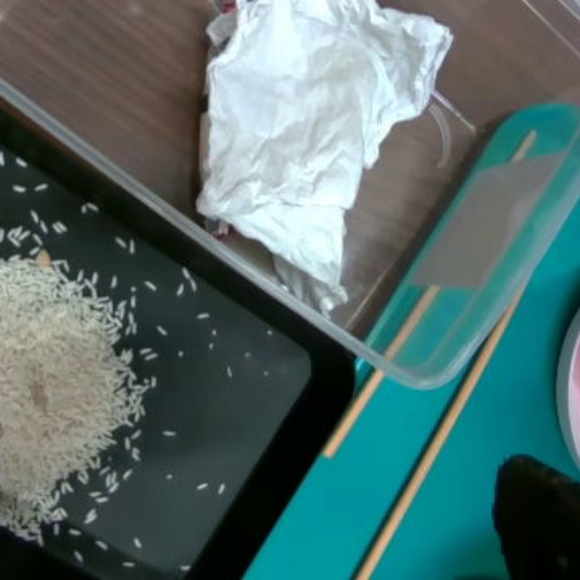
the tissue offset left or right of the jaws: Right 1.5 inches.
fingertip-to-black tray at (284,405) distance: 8.1 inches.
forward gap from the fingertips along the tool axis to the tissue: 8.3 inches.
